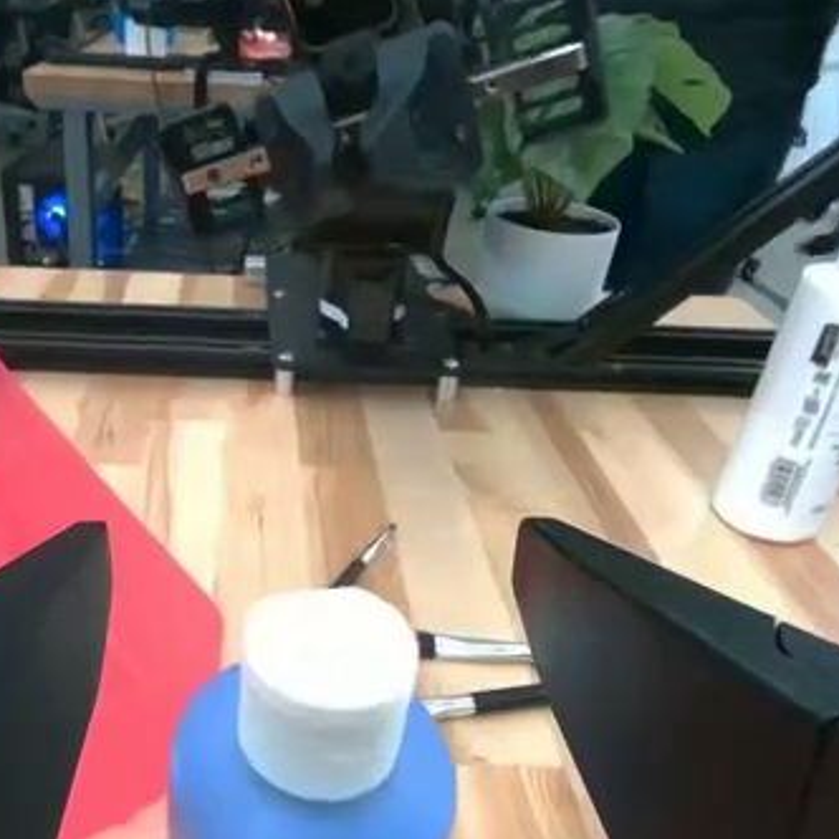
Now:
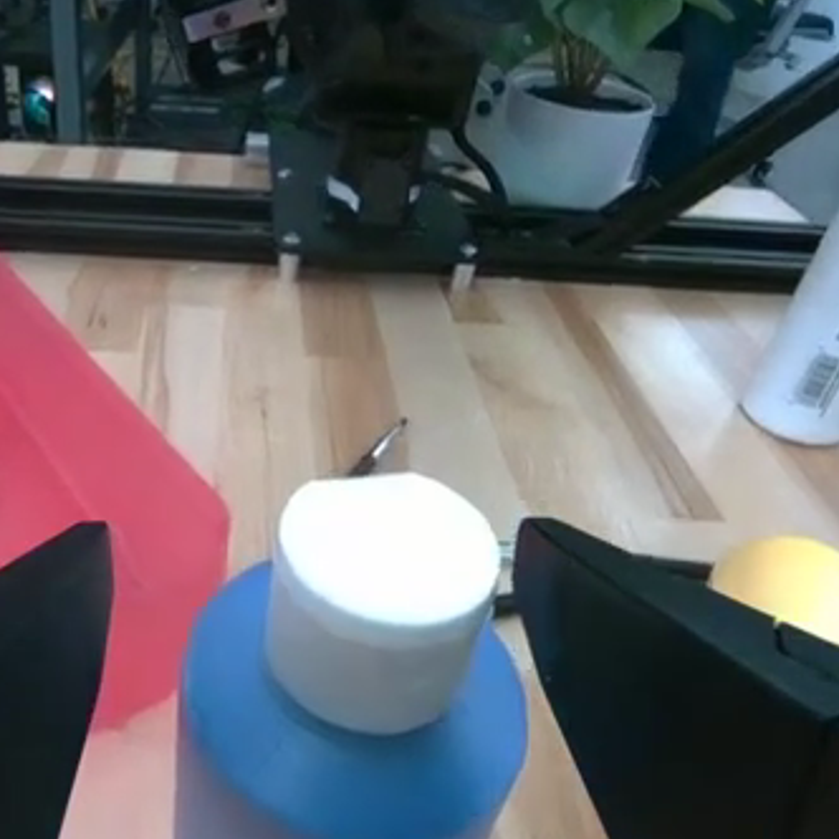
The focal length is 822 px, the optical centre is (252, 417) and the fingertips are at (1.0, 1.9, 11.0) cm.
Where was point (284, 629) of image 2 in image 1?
[251, 716]
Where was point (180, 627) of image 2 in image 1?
[172, 720]
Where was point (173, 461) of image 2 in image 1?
[172, 568]
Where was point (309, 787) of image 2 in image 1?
out of view
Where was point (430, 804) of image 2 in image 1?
out of view
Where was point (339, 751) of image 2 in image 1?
[298, 816]
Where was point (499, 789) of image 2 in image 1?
out of view
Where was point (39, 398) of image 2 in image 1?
[49, 510]
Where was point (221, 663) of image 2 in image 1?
[202, 746]
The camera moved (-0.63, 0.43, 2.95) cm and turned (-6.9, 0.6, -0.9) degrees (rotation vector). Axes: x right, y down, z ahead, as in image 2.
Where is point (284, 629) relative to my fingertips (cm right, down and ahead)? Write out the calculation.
Same point in image 1: (251, 716)
Lens distortion: small
Without the rotation = (251, 716) rotated by (6.9, -0.6, 0.9) degrees = (239, 608)
Parallax in x = 239 − 284 = -45 px
Pixels from centre = 239 − 252 = -13 px
Depth = (focal length × move right − pixels from centre × move ahead) ÷ parallax = (822 × (-0.63) − (-13) × 2.95) ÷ (-45) = (-517.86 − (-38.35)) ÷ (-45) = -479.51 ÷ (-45) = 10.7 cm
Right of the camera = (x − centre x) × depth ÷ focal length = (284 − 252) × 10.7 ÷ 822 = 0.4 cm
Down from the camera = (y − centre y) × depth ÷ focal length = (629 − 417) × 10.7 ÷ 822 = 2.8 cm
From the fingertips = (right, down, depth) − fingertips = (0.4, 2.8, 10.7) − (1.0, 1.9, 11.0) = (-0.6, 0.9, -0.3) cm
Between the fingers? yes
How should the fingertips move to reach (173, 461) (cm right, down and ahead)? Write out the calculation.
Same point in image 1: (172, 568)
Lens distortion: small
Without the rotation = (172, 568) rotated by (6.9, -0.6, 0.9) degrees = (163, 466)
Parallax in x = 163 − 173 = -10 px
Pixels from centre = 163 − 252 = -89 px
Depth = (focal length × move right − pixels from centre × move ahead) ÷ parallax = (822 × (-0.63) − (-89) × 2.95) ÷ (-10) = (-517.86 − (-262.55)) ÷ (-10) = -255.31 ÷ (-10) = 25.5 cm
Right of the camera = (x − centre x) × depth ÷ focal length = (173 − 252) × 25.5 ÷ 822 = -2.5 cm
Down from the camera = (y − centre y) × depth ÷ focal length = (461 − 417) × 25.5 ÷ 822 = 1.4 cm
From the fingertips = (right, down, depth) − fingertips = (-2.5, 1.4, 25.5) − (1.0, 1.9, 11.0) = (-3.5, -0.5, 14.5) cm
Between the fingers? no
